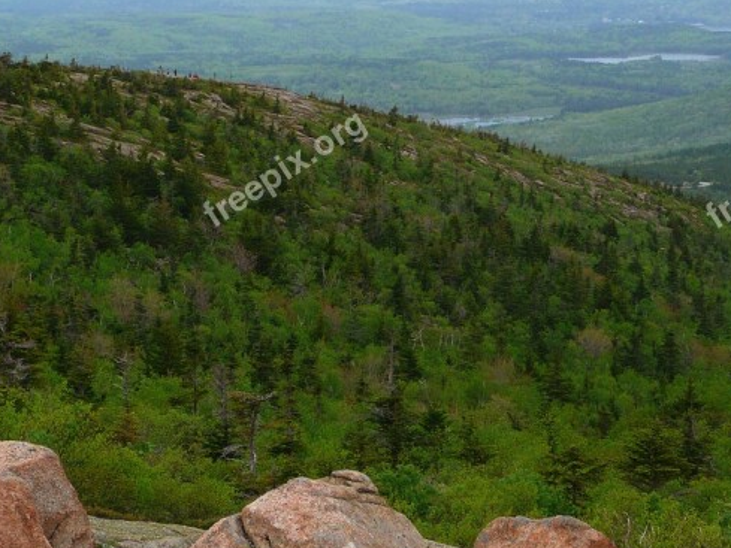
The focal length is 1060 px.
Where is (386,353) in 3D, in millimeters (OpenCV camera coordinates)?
(1380, 5303, 71240)

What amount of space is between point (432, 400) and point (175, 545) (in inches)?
1616

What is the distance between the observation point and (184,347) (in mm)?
63920

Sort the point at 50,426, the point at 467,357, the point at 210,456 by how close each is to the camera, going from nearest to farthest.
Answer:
the point at 50,426, the point at 210,456, the point at 467,357

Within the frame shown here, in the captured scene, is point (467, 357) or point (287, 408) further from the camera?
point (467, 357)

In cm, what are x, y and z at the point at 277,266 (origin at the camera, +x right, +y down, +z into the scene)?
(-654, -55, 7797)

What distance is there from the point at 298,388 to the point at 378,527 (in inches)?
1683

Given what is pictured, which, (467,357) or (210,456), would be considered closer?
(210,456)

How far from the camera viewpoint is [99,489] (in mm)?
35482

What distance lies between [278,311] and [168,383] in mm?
13683

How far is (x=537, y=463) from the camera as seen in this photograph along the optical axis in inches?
2159

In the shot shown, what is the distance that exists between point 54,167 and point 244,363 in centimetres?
2447

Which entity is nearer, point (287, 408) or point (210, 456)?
point (210, 456)

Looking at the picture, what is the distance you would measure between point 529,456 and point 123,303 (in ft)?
92.5

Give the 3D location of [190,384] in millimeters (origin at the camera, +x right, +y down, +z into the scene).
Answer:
(-10152, 6414, 61194)

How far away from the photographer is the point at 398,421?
5221cm

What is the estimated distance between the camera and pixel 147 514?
3574cm

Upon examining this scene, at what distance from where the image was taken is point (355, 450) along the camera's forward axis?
5391 centimetres

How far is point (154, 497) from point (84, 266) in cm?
3663

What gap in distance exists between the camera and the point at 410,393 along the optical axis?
224ft

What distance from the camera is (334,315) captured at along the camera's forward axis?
74114 millimetres

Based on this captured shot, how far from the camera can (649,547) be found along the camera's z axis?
34.5 metres

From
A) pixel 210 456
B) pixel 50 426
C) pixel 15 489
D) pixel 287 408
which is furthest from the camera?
pixel 287 408
